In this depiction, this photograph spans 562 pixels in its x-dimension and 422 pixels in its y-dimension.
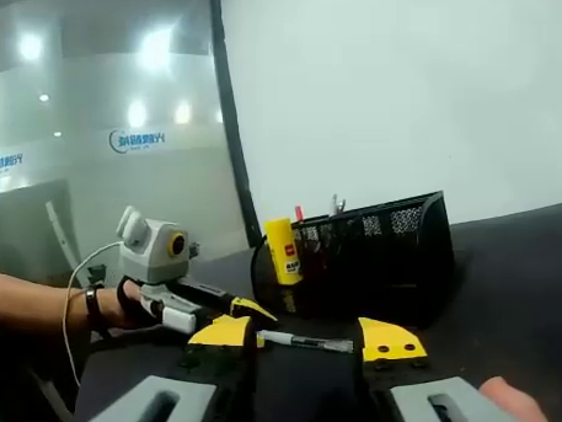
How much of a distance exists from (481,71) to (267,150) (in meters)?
0.80

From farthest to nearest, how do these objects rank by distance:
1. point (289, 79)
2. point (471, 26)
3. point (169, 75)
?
point (169, 75)
point (289, 79)
point (471, 26)

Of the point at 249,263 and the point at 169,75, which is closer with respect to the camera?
the point at 249,263

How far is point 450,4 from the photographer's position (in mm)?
355

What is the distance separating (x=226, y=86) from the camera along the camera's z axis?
1.16m

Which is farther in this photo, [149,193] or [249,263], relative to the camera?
[149,193]

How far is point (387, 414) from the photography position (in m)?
0.04

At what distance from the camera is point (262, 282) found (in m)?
0.33

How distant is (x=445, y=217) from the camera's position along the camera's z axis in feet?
0.85

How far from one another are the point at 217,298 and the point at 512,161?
580 millimetres

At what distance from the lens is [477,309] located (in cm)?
16.0

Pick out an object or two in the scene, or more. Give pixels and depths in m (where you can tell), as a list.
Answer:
- pen [303,341]: 0.212 m
- holder [373,251]

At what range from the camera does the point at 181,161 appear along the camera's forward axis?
40.62 inches

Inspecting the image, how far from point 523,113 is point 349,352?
53.8 centimetres

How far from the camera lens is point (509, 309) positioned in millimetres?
135

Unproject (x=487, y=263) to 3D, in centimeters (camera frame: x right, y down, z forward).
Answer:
(24.4, 6.7, 23.4)

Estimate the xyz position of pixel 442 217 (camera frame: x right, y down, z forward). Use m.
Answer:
(0.176, 0.008, 0.247)

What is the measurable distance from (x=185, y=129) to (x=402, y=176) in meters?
0.90
